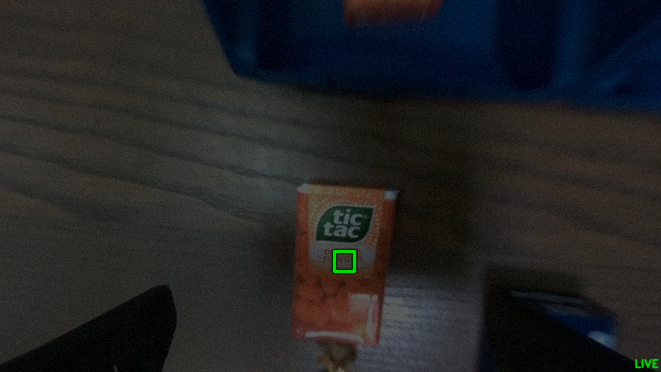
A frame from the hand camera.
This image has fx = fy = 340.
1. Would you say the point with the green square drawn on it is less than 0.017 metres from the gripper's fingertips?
No.
